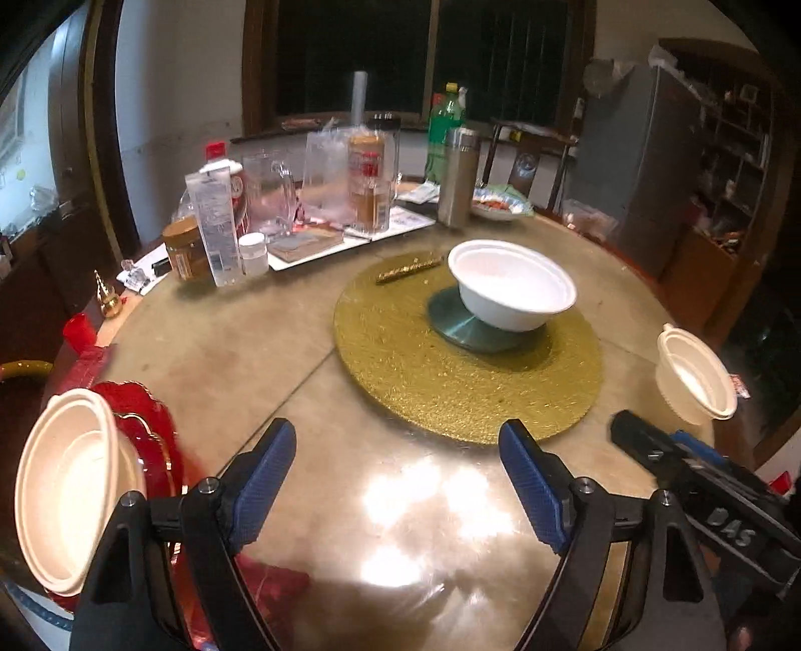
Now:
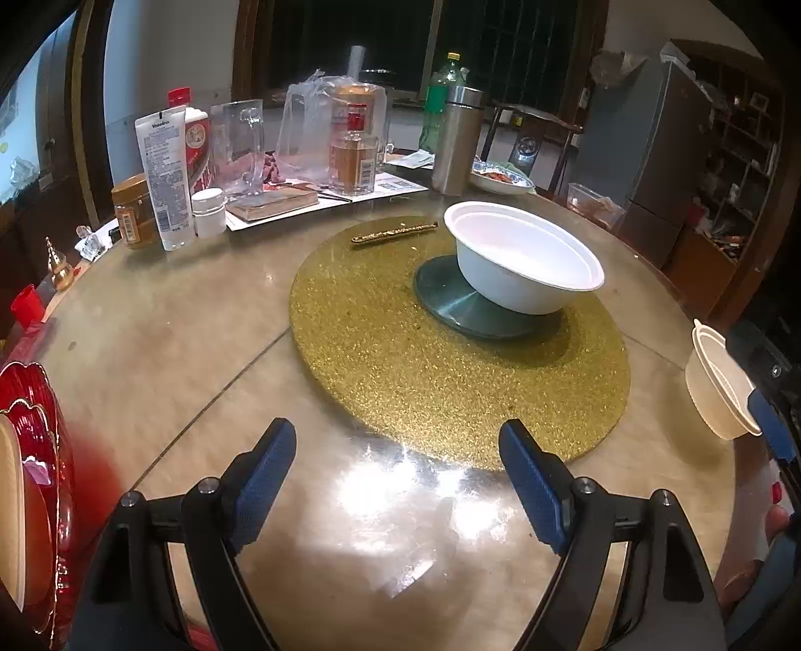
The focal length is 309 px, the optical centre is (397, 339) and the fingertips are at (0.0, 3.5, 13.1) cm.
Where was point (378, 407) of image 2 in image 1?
[406, 403]
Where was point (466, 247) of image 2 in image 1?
[464, 284]
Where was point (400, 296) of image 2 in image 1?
[417, 322]
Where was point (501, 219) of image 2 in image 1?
[494, 254]
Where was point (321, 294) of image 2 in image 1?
[357, 322]
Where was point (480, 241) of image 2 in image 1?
[476, 277]
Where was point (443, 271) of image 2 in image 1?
[449, 300]
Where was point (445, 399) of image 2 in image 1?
[453, 397]
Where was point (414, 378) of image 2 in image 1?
[430, 382]
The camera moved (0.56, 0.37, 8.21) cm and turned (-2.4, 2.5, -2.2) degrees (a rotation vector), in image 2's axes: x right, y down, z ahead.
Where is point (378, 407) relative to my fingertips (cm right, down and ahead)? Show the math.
Same point in image 1: (406, 403)
Lens distortion: small
Without the rotation = (406, 403) rotated by (2.4, -2.5, 2.2) degrees = (390, 390)
Parallax in y = 390 - 407 = -17 px
Pixels from centre = 390 - 339 = 51 px
Depth = (focal length * move down - pixels from centre * move ahead) / parallax = (309 * 0.37 - 51 * 8.21) / (-17) = (114.33 - 418.71) / (-17) = -304.38 / (-17) = 17.9 cm
Right of the camera = (x - centre x) * depth / focal length = (378 - 397) * 17.9 / 309 = -1.1 cm
Down from the camera = (y - centre y) * depth / focal length = (407 - 339) * 17.9 / 309 = 3.9 cm
From the fingertips = (right, down, depth) - fingertips = (-1.1, 3.9, 17.9) - (0.0, 3.5, 13.1) = (-1.1, 0.4, 4.8) cm
Between the fingers? no
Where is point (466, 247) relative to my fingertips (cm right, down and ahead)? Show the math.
Same point in image 1: (464, 284)
Lens distortion: too large to triangulate
Depth by eye ~ 21.4 cm
Right of the camera ~ 5.1 cm
Down from the camera ~ -6.7 cm
From the fingertips = (right, down, depth) - fingertips = (5.1, -6.7, 21.4) - (0.0, 3.5, 13.1) = (5.1, -10.2, 8.3) cm
Between the fingers? no
